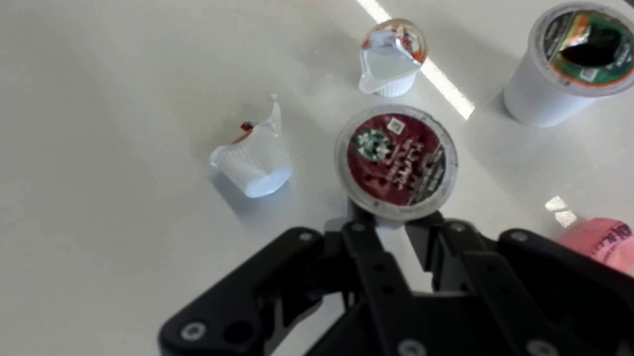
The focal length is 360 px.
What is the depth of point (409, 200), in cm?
13.7
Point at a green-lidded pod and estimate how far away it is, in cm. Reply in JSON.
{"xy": [545, 94], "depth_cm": 17.0}
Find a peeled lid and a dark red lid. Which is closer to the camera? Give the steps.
Peeled lid: at (394, 62), depth ≈ 18.0 cm
Dark red lid: at (396, 158), depth ≈ 14.1 cm
Depths: 14.1 < 18.0
Closer to the camera: dark red lid
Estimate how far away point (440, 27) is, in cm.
22.4
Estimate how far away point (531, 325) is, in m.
0.076
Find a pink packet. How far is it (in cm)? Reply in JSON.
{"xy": [602, 242], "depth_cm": 16.8}
